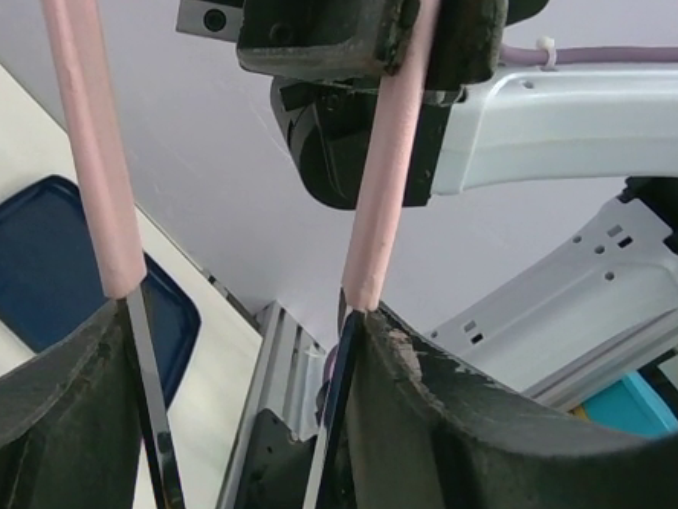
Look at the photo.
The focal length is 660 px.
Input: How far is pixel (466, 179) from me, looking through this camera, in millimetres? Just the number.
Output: 314
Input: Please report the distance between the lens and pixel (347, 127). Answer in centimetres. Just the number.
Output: 26.4
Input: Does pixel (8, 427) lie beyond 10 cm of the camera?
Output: no
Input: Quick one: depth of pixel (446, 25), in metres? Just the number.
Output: 0.097
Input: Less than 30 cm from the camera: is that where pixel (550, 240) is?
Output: no
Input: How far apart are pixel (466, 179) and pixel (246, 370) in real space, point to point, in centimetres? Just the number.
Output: 37.6
